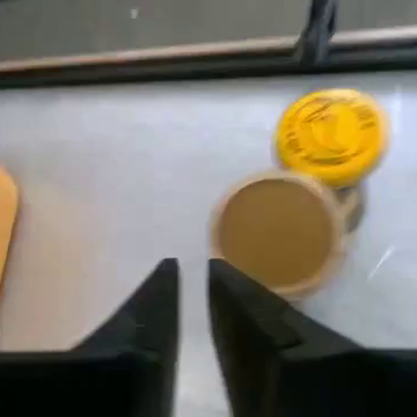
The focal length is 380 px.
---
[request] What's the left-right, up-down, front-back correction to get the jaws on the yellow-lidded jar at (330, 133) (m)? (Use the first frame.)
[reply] right 0.069, up 0.027 and forward 0.081
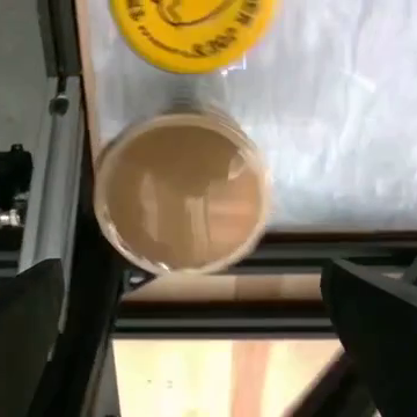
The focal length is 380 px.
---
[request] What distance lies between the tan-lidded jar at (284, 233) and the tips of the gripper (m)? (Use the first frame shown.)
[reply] 0.069
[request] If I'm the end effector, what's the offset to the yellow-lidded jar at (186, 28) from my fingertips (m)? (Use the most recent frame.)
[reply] left 0.002, up 0.067 and forward 0.034
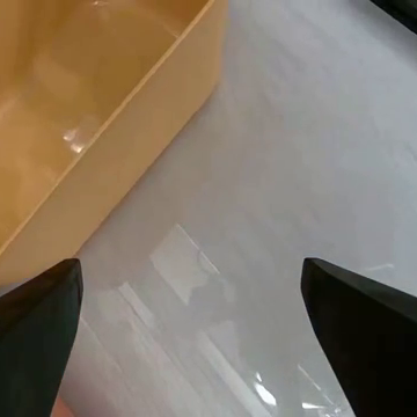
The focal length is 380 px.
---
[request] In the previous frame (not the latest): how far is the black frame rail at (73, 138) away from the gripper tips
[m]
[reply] 0.148
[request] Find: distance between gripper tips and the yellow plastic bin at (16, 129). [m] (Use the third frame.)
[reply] 0.288
